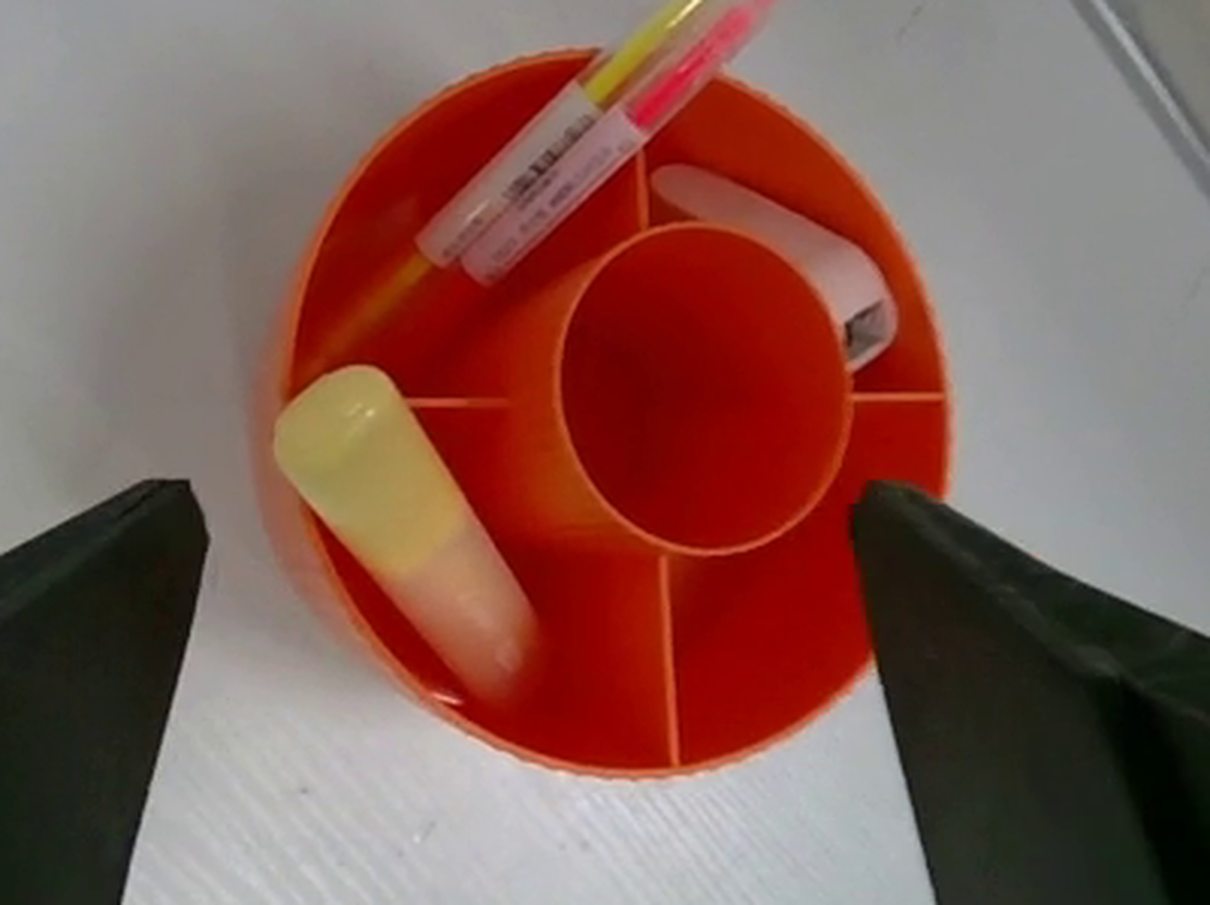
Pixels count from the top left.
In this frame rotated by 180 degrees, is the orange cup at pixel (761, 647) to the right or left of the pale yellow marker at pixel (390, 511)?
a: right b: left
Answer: b
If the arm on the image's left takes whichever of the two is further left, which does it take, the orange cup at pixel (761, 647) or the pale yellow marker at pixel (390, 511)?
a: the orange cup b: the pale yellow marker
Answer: b
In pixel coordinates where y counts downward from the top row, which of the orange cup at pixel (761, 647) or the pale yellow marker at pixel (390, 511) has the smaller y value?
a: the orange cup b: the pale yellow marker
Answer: b
